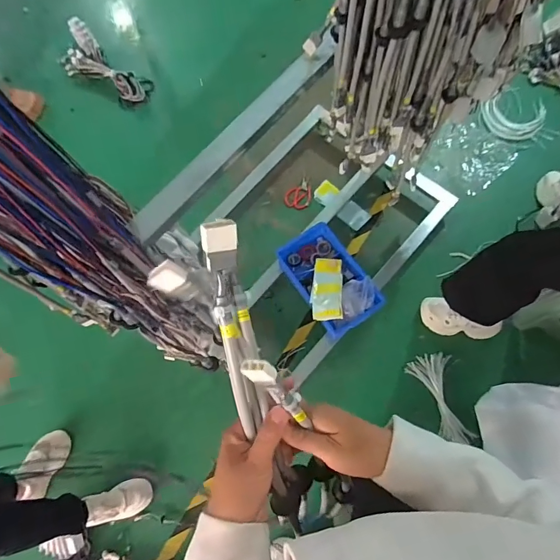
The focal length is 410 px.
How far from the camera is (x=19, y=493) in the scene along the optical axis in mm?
1192

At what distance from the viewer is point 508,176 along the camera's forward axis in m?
1.592

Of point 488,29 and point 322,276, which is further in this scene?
point 322,276

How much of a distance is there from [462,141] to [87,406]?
1.848 meters

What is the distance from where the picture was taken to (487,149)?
1661 mm

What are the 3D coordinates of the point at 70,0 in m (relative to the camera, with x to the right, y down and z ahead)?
(-0.939, -1.243, 2.008)

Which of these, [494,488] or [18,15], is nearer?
[494,488]

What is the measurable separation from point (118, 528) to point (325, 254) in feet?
3.677

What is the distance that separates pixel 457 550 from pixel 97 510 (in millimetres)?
1258

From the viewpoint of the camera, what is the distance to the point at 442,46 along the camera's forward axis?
2.219 feet

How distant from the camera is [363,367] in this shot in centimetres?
128.0

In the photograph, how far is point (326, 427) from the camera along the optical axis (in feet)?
1.151

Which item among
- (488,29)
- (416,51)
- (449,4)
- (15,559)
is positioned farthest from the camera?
(15,559)

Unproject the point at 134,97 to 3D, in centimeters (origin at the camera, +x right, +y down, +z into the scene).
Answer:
(-60.7, -74.9, 181.5)

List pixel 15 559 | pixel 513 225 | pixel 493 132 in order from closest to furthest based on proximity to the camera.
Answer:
pixel 15 559, pixel 513 225, pixel 493 132

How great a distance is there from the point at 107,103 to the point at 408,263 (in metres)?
1.492

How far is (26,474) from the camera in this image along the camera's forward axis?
1.233m

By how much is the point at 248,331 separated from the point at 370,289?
3.170 ft

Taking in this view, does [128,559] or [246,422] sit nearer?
[246,422]

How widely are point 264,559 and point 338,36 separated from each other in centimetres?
76.4

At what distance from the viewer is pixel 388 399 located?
1.272 m

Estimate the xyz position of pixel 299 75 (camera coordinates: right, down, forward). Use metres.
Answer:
(0.039, -0.383, 0.817)

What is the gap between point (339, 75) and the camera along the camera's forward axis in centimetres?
78.6
